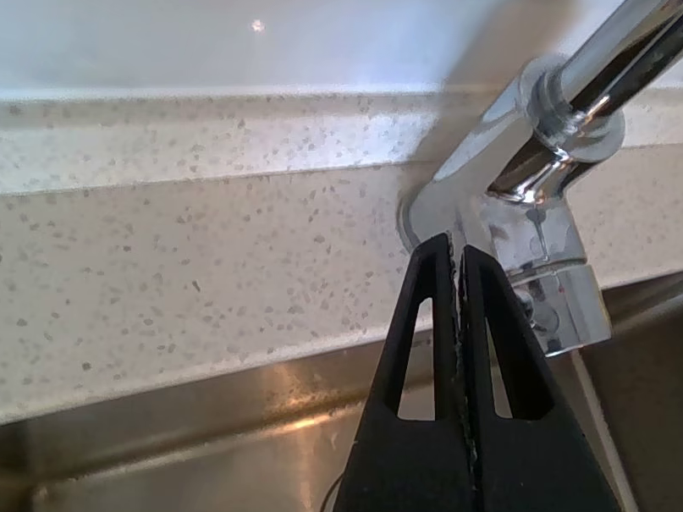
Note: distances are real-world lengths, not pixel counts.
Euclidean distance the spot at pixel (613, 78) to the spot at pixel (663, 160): 24 centimeters
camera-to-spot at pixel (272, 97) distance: 23 centimeters
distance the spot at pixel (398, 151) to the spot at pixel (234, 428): 26 centimeters
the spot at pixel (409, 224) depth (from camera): 29 centimeters
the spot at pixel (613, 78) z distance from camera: 17 centimeters
